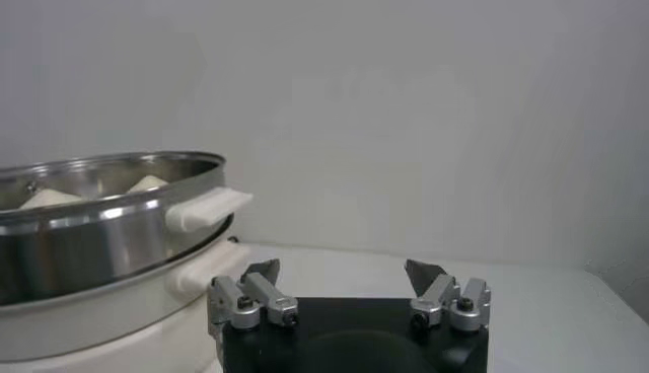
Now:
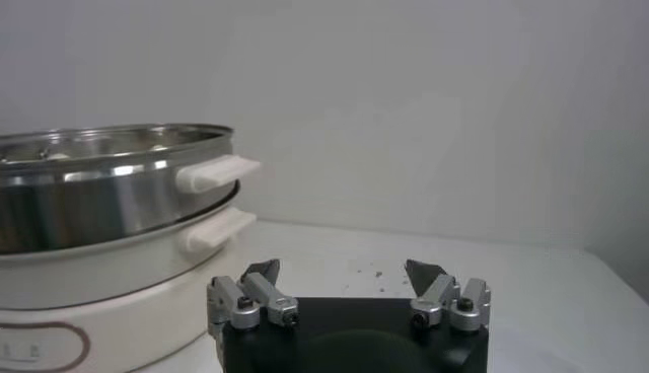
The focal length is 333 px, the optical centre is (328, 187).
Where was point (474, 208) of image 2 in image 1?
[468, 228]
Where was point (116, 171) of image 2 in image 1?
[104, 215]
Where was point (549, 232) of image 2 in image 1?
[544, 251]
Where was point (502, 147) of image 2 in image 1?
[495, 167]
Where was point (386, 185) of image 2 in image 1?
[381, 207]
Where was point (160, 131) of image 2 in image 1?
[151, 159]
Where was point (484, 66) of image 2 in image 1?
[474, 88]
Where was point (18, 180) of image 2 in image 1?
[2, 230]
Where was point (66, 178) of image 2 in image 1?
[52, 225]
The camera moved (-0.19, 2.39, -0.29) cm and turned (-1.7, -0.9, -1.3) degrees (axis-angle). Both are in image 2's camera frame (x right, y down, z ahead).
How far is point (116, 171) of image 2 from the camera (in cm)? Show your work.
Match in image 1: (104, 215)
Lens distortion: small
Corrected for the turn = (104, 215) rotated by (1.7, 0.9, 1.3) degrees = (111, 200)
Shift in y = 200 - 171 = 29 px
Pixels from centre = 200 - 187 = 13 px
Depth = (focal length * move down - pixels from centre * move ahead) / shift = (333 * 2.39 - 13 * (-0.29)) / 29 = (795.87 - (-3.77)) / 29 = 799.64 / 29 = 27.6 cm
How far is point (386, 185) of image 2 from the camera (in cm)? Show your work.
Match in image 1: (381, 207)
Lens distortion: small
Corrected for the turn = (381, 207) rotated by (1.7, 0.9, 1.3) degrees = (386, 198)
Shift in y = 198 - 185 = 13 px
Pixels from centre = 198 - 187 = 11 px
Depth = (focal length * move down - pixels from centre * move ahead) / shift = (333 * 2.39 - 11 * (-0.29)) / 13 = (795.87 - (-3.19)) / 13 = 799.06 / 13 = 61.5 cm
